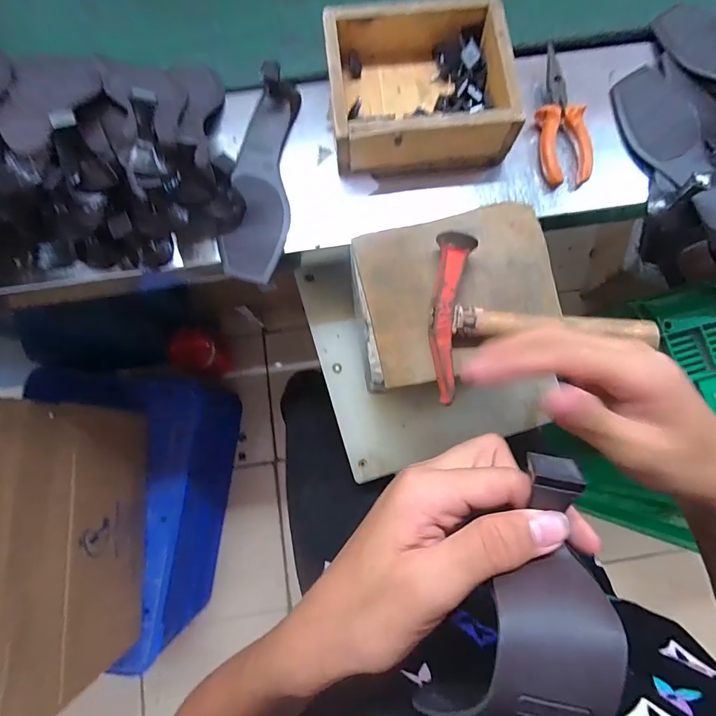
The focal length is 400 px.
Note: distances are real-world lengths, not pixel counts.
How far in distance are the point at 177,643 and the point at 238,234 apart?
3.797 ft

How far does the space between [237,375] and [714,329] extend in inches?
41.64

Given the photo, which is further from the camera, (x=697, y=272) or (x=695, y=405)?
(x=697, y=272)

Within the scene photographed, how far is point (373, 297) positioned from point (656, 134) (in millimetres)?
364

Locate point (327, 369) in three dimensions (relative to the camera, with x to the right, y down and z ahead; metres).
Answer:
(-0.039, 0.014, 0.513)

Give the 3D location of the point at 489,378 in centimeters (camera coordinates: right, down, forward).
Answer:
(7.2, 1.1, 21.9)

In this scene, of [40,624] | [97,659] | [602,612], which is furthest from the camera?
[97,659]

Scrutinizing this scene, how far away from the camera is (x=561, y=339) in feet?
0.703

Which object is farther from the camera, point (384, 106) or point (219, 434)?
point (219, 434)

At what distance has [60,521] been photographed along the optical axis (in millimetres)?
596

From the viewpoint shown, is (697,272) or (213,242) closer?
(213,242)

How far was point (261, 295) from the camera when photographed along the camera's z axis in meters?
1.170

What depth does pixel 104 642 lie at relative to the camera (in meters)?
0.680

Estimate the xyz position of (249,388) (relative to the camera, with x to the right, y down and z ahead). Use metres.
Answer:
(-0.319, 0.088, 1.178)

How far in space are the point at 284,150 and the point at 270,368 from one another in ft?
2.687

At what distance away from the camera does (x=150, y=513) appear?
821mm

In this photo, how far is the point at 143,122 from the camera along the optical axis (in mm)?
329

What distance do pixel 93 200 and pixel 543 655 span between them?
1.450ft

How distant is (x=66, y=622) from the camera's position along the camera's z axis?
59.3 cm

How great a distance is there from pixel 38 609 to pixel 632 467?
28.52 inches

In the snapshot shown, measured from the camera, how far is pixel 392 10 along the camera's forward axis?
41.2 centimetres

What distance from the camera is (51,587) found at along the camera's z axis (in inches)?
22.49

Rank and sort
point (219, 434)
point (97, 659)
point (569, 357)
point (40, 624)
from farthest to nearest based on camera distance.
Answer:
point (219, 434) → point (97, 659) → point (40, 624) → point (569, 357)
